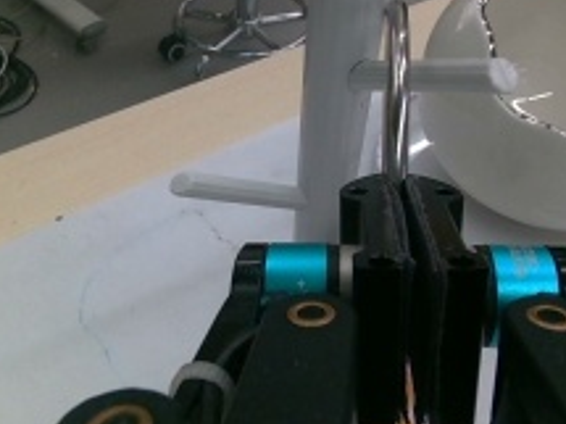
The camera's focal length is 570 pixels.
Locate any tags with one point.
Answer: Not in this picture
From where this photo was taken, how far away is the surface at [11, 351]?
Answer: 0.244 m
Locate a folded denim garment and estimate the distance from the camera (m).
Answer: Folded denim garment not visible
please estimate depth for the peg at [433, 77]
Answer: 0.120 m
